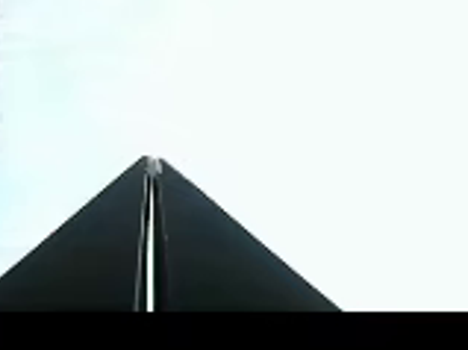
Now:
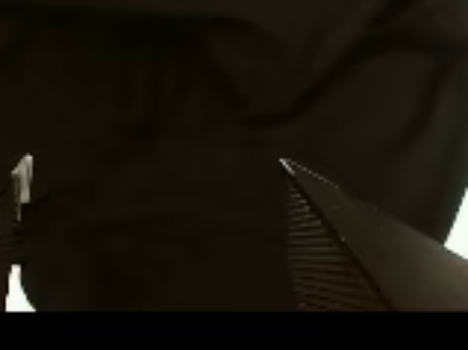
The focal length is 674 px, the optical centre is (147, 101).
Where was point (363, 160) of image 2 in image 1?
out of view
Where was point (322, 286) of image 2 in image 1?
on the gripper
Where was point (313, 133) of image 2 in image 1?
out of view
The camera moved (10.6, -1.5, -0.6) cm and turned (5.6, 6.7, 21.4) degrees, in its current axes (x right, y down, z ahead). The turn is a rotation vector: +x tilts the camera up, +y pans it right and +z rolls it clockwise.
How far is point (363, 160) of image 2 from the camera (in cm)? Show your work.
Match in image 1: out of view, so can't triangulate
Depth ≈ 39.3 cm
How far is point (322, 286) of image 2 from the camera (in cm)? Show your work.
Match in image 1: it moves with the camera, so can't triangulate
Depth ≈ 15.6 cm
